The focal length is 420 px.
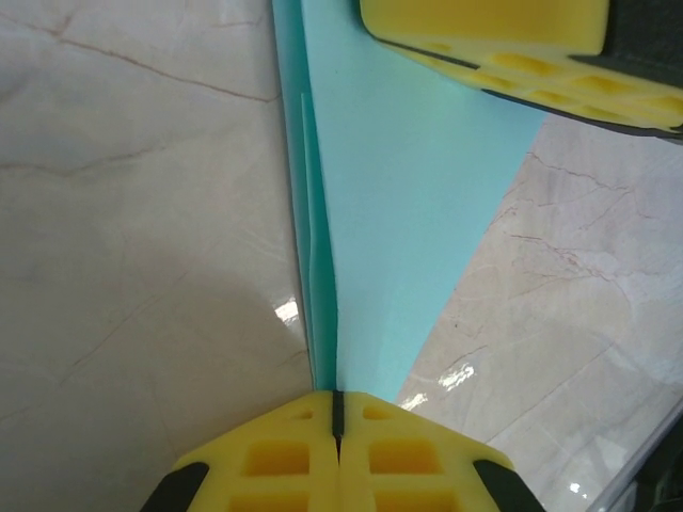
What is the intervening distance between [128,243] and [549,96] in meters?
0.082

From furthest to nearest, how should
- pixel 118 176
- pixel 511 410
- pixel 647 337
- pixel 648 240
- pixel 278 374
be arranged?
pixel 647 337, pixel 648 240, pixel 511 410, pixel 278 374, pixel 118 176

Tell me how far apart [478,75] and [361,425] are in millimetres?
70

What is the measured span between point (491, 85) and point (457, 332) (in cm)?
6.4

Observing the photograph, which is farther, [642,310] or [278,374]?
[642,310]

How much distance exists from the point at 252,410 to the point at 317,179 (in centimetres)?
4.7

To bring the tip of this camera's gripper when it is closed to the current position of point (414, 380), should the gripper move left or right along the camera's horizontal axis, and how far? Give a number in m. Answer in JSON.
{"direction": "right", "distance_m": 0.020}

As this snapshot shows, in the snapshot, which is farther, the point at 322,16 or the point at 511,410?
the point at 511,410

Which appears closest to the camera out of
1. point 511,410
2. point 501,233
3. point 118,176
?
point 118,176

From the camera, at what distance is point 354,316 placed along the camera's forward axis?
0.092 meters

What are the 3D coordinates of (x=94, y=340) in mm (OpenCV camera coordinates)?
(-37, 13, 64)

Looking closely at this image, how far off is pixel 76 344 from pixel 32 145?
0.095 ft

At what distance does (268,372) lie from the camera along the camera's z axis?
83mm

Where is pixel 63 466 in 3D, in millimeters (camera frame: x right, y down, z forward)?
(-42, 33, 65)

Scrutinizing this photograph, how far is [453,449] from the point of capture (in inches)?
2.58

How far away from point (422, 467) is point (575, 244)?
0.369ft

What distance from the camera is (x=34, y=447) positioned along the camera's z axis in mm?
62

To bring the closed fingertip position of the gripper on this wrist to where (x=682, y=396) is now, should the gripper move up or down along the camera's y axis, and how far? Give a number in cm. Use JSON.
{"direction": "down", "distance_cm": 5.8}

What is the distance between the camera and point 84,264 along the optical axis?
0.061 m

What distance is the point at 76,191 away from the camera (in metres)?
0.059

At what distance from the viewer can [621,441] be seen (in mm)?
224

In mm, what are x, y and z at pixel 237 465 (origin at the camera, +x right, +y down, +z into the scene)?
(-15, 32, 63)

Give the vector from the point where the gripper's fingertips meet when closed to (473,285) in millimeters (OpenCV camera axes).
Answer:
(38, -27, 25)

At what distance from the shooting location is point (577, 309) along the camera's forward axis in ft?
0.525

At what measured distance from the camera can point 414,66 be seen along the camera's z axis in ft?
0.281

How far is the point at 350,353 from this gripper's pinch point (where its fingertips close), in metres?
0.014

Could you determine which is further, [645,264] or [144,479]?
[645,264]
